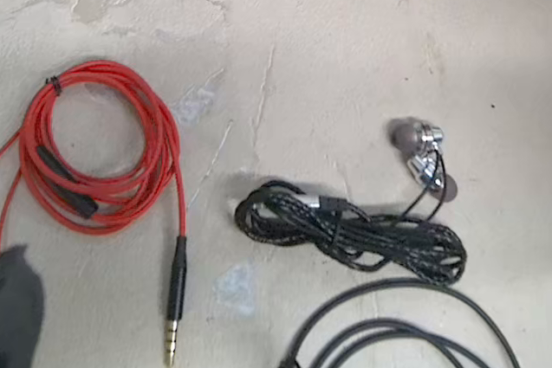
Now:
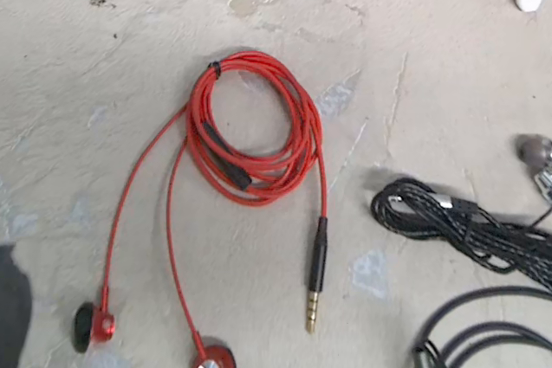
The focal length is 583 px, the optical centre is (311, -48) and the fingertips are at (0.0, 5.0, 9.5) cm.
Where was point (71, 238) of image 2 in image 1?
out of view
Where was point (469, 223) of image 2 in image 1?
[339, 221]
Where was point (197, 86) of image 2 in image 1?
[33, 106]
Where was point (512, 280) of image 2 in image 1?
[386, 274]
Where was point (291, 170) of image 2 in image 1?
[145, 188]
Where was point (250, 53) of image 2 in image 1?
[97, 62]
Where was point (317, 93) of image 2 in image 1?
[175, 99]
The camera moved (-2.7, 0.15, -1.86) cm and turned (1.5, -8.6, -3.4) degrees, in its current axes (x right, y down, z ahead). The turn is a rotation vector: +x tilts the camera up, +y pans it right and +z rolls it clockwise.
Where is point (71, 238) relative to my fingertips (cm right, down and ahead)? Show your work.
Same point in image 1: out of view, so can't triangulate
Depth ≈ 23.1 cm
Right of the camera ≈ -9.5 cm
Down from the camera ≈ 10.6 cm
Offset = (right, down, depth) - fingertips = (-9.5, 10.6, 23.1) - (0.0, 5.0, 9.5) = (-9.5, 5.6, 13.6) cm
Between the fingers? no
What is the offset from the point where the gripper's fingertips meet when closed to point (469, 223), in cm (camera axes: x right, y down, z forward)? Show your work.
Same point in image 1: (339, 221)
Lens distortion: small
Corrected for the turn = (339, 221) rotated by (-1.5, 8.6, 3.4) degrees = (412, 248)
Shift in x = 412 - 469 = -57 px
Pixels from centre = 412 - 311 = 101 px
Depth = (focal length × move right - pixels from centre × move ahead) / shift = (583 × (-2.7) - 101 × (-1.86)) / (-57) = (-1574.1 - (-187.86)) / (-57) = -1386.24 / (-57) = 24.3 cm
Right of the camera ≈ 6.6 cm
Down from the camera ≈ 10.6 cm
Offset = (right, down, depth) - fingertips = (6.6, 10.6, 24.3) - (0.0, 5.0, 9.5) = (6.6, 5.6, 14.8) cm
Between the fingers? no
